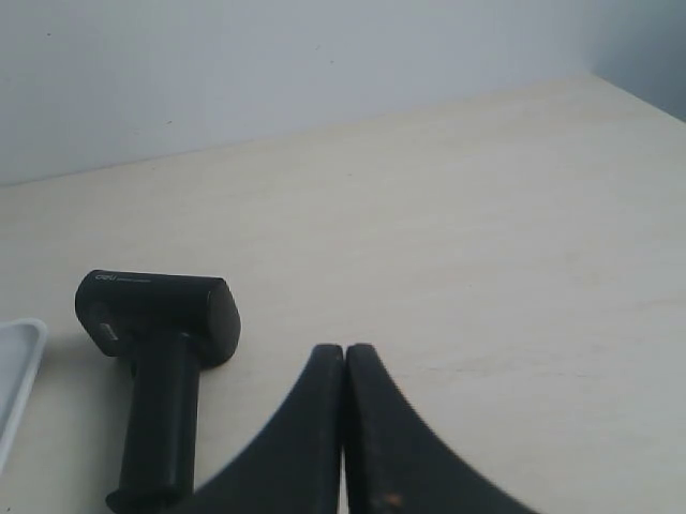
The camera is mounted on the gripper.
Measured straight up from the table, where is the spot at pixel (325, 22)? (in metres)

About 0.125 metres.

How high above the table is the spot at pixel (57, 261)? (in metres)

About 0.000 metres.

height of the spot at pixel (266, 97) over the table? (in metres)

About 0.050 metres.

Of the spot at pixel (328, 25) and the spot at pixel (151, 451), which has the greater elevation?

The spot at pixel (328, 25).

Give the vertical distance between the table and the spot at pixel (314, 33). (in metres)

About 0.115 metres.

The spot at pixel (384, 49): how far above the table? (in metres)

About 0.082 metres.

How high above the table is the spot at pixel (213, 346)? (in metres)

About 0.025 metres.

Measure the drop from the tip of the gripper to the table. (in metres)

About 0.175 metres.

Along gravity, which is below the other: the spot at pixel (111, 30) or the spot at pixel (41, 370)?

The spot at pixel (41, 370).

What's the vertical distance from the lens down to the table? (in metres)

About 0.270 metres.

